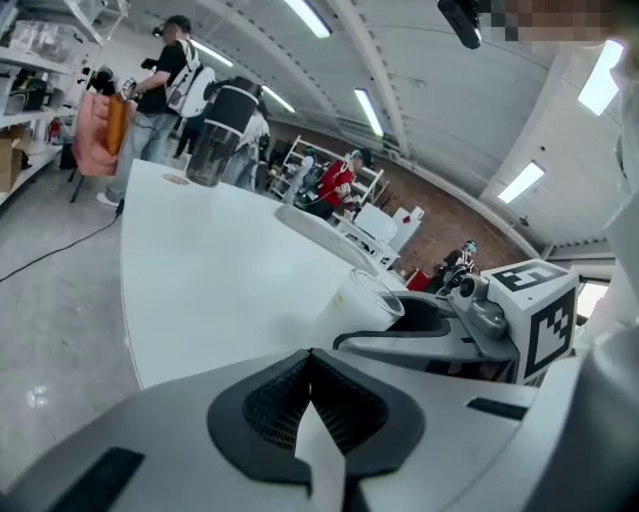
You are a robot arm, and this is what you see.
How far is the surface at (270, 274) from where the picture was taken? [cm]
Its depth is about 23.6 cm.
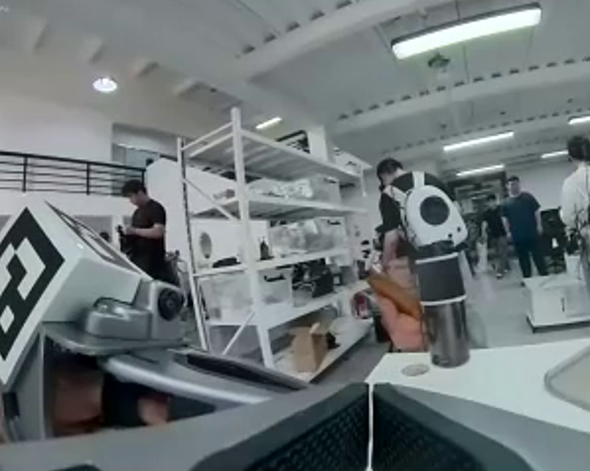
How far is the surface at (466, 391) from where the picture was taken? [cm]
Its depth is about 40.4 cm.
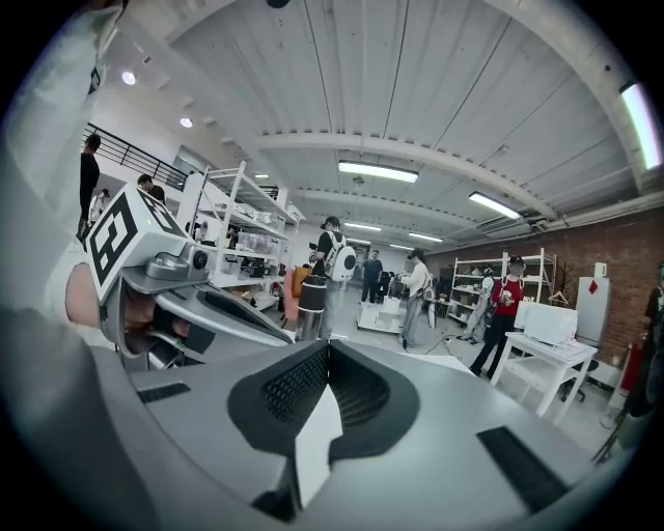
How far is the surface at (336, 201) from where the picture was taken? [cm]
Its depth is about 437.8 cm.
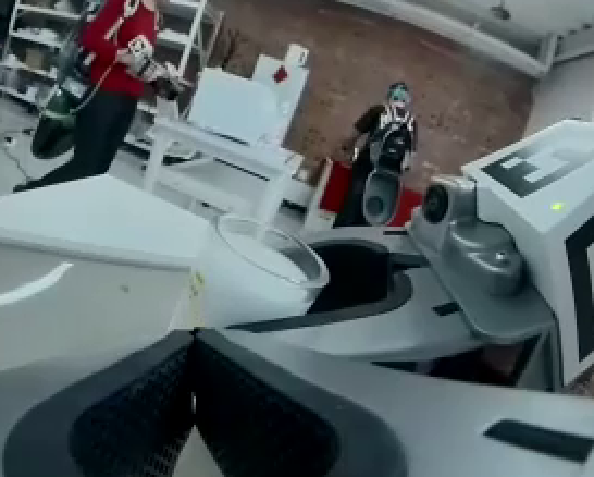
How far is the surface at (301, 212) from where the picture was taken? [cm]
Its depth is about 406.9 cm.
